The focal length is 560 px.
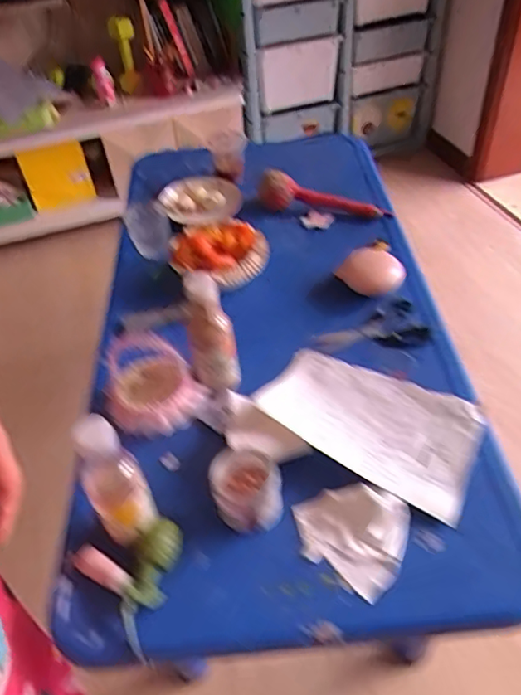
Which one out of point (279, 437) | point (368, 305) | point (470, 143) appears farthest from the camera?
point (470, 143)

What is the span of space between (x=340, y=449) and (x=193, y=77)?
1580 mm

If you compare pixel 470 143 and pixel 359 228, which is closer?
pixel 359 228

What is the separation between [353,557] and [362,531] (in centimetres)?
3.3

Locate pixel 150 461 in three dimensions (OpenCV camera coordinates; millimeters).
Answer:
(-151, 157, 765)

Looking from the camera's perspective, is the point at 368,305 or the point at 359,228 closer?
the point at 368,305

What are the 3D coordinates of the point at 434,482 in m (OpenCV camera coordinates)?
(0.223, 0.173, 0.711)

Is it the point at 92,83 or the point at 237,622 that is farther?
the point at 92,83

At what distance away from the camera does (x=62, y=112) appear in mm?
1868

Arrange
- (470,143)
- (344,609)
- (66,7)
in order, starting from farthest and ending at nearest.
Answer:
(470,143) > (66,7) > (344,609)

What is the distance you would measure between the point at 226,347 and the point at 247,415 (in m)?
0.102

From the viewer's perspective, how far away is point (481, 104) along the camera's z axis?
5.836ft

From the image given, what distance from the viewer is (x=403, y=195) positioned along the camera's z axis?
2034 millimetres

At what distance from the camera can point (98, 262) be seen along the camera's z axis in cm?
188.5

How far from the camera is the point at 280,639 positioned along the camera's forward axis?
1.972 feet

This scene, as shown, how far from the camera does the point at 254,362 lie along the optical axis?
3.028ft

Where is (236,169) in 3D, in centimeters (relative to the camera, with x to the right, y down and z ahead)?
(-5.1, -38.6, 120.6)

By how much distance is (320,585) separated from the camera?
63.1 cm

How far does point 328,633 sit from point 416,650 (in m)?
0.483

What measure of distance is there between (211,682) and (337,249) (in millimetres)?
816

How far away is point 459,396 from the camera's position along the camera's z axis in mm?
796

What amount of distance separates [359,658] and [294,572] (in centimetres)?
46.9

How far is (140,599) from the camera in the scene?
24.21 inches
